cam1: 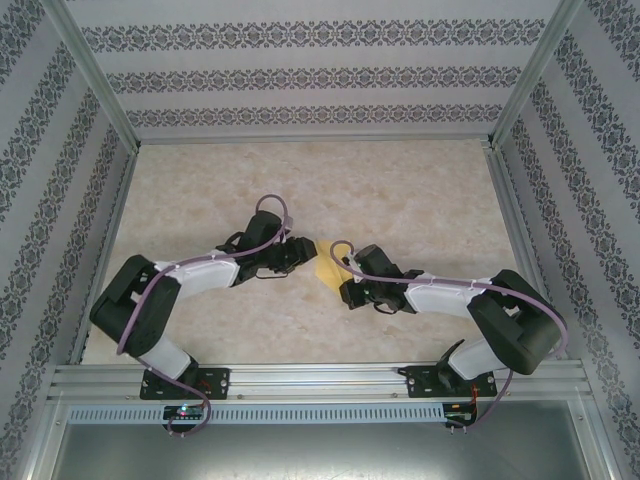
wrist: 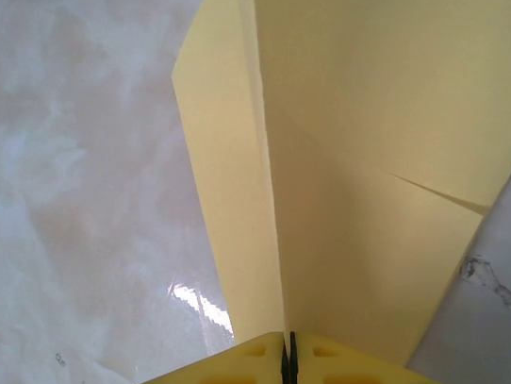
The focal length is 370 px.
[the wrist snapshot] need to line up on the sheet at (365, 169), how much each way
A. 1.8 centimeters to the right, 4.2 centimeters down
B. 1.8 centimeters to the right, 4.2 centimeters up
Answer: B
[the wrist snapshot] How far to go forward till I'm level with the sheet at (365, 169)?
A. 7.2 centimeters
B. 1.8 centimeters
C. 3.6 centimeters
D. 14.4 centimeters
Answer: B
